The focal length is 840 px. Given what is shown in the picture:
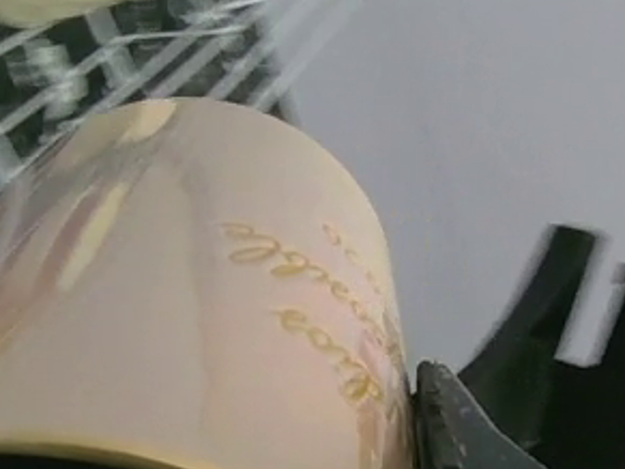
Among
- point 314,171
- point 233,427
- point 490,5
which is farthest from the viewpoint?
point 490,5

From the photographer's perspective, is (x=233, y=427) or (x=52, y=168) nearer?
(x=233, y=427)

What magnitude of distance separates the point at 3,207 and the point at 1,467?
0.040 meters

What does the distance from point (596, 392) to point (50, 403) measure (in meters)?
0.262

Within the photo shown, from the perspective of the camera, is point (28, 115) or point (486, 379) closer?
point (486, 379)

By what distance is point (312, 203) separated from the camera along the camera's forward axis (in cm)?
13.3

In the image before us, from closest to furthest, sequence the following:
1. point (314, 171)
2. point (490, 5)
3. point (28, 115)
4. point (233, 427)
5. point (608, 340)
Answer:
point (233, 427) → point (314, 171) → point (608, 340) → point (28, 115) → point (490, 5)

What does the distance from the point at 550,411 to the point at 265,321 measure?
0.242m

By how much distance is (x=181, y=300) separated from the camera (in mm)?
95

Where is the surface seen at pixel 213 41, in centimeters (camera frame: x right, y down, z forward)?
(-7.1, -14.0, 62.6)

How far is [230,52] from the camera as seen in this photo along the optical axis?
64.9cm

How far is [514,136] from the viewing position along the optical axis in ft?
2.362

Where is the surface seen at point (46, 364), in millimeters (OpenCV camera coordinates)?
(-25, 13, 83)

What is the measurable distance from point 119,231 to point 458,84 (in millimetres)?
646

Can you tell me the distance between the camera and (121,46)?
20.66 inches

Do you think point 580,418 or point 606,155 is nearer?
point 580,418

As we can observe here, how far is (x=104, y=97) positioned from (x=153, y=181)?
1.312ft

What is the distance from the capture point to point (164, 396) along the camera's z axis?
3.17 inches

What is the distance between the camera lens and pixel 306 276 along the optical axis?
11.1 centimetres

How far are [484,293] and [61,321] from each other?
2.378 feet

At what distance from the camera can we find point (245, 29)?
677 mm

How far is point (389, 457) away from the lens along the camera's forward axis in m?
0.095

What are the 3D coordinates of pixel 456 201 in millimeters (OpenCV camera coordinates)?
(132, -30, 762)
